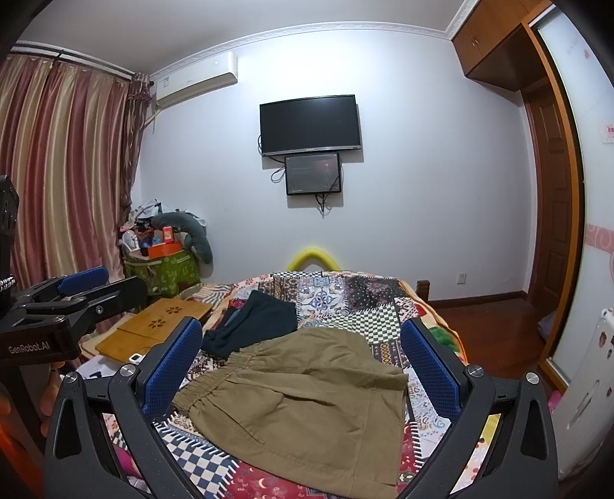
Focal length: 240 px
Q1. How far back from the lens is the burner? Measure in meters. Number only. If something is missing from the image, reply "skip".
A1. skip

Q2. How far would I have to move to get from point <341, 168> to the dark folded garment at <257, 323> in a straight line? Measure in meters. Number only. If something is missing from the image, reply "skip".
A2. 1.28

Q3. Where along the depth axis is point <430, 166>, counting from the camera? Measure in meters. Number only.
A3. 1.53

